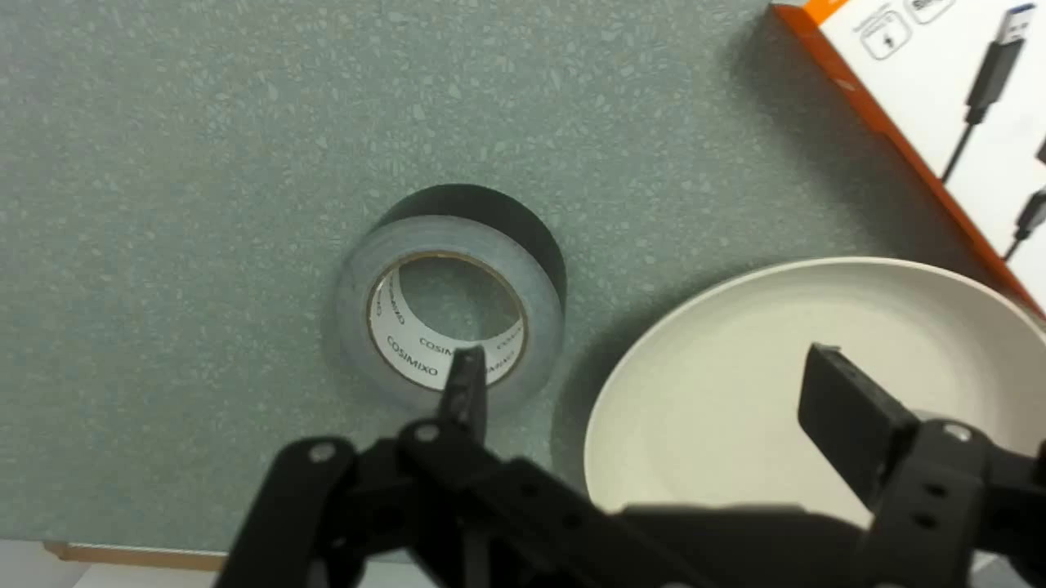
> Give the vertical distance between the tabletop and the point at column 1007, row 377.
Its height is 1.6 centimeters.
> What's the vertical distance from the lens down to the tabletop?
The camera is at 30.5 centimeters.
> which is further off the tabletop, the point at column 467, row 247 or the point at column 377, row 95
The point at column 467, row 247 is higher.
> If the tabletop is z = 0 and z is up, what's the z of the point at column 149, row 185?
It's 0.0 centimeters up.
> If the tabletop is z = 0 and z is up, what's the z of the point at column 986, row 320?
It's 2.4 centimeters up.
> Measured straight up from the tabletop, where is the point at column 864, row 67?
Its height is 4.3 centimeters.
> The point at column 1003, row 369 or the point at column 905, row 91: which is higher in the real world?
It's the point at column 905, row 91.
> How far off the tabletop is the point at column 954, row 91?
Its height is 4.4 centimeters.
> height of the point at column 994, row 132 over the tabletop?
Its height is 4.4 centimeters.
